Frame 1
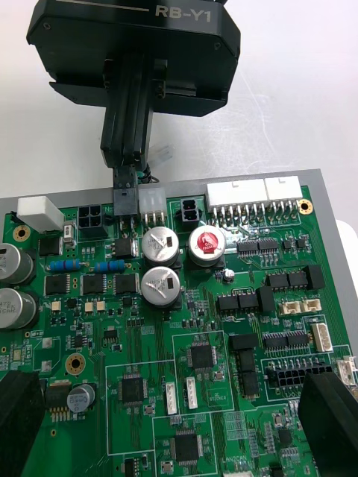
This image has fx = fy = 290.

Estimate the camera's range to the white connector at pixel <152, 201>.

The white connector at pixel <152, 201> is at a depth of 0.15 metres.

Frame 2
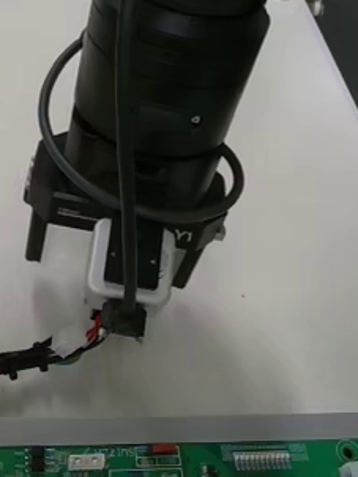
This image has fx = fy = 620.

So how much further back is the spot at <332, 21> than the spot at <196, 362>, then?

In this image, the spot at <332, 21> is behind the spot at <196, 362> by roughly 1.88 metres.

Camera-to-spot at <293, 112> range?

From where the picture was taken, the spot at <293, 112> is about 0.62 metres away.

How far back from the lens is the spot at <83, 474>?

The camera depth at the spot at <83, 474> is 0.21 metres.

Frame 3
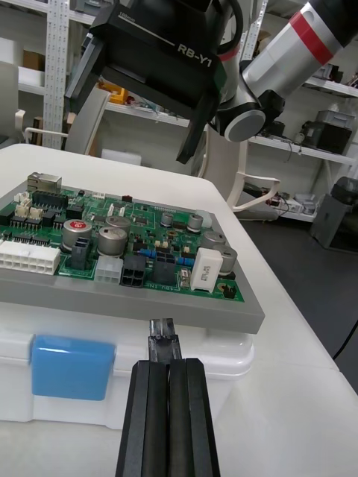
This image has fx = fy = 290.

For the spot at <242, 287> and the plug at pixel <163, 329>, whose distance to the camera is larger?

Between the spot at <242, 287> and the plug at pixel <163, 329>, the more distant from the lens is the spot at <242, 287>.

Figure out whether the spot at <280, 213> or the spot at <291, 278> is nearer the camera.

For the spot at <291, 278> versus the spot at <280, 213>, closer to the camera is the spot at <291, 278>.

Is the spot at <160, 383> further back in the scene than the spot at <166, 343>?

no

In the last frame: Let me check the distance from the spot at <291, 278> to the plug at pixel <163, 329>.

The distance of the spot at <291, 278> from the plug at pixel <163, 329> is about 2.41 metres.

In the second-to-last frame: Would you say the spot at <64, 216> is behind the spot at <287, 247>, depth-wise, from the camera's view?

no

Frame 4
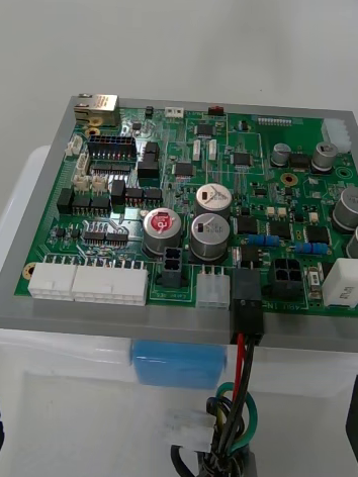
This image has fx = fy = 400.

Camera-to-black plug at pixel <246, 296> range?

Along the camera's viewing axis, the black plug at pixel <246, 296> is 0.17 metres out.

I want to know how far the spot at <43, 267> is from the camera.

The spot at <43, 267> lies at roughly 0.18 metres from the camera.

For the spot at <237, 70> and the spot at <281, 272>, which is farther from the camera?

Of the spot at <237, 70> and the spot at <281, 272>, the one sitting further away is the spot at <237, 70>.

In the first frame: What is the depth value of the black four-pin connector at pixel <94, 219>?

Looking through the camera, the black four-pin connector at pixel <94, 219> is about 0.15 metres away.

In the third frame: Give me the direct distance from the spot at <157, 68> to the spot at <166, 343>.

Between the spot at <157, 68> and the spot at <166, 343>, the distance is 0.23 metres.

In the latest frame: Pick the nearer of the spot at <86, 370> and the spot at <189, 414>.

Of the spot at <189, 414> and the spot at <86, 370>, the one nearer the lens is the spot at <189, 414>.

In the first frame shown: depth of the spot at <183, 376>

The range from the camera to the spot at <183, 376> is 0.14 metres.

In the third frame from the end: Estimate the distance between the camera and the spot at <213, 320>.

The distance between the lens and the spot at <213, 320> is 0.46 metres.

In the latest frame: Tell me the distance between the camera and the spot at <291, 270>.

The z-distance from the camera to the spot at <291, 270> is 0.17 metres.

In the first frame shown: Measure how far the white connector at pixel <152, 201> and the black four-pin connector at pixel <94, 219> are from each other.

Going straight from the white connector at pixel <152, 201> to the black four-pin connector at pixel <94, 219> covers 0.03 metres.

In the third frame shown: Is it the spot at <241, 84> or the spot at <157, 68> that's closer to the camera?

Between the spot at <241, 84> and the spot at <157, 68>, the one that comes first in depth is the spot at <157, 68>.

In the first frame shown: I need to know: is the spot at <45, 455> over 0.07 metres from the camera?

yes

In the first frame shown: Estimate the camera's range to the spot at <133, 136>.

The spot at <133, 136> has a depth from the camera of 0.15 metres.

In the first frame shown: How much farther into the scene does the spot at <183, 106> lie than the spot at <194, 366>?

Along the optical axis, the spot at <183, 106> lies beyond the spot at <194, 366> by 0.06 metres.

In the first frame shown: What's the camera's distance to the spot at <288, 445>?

The distance between the lens and the spot at <288, 445> is 0.13 metres.

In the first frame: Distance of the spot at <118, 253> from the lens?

The depth of the spot at <118, 253> is 0.15 metres.

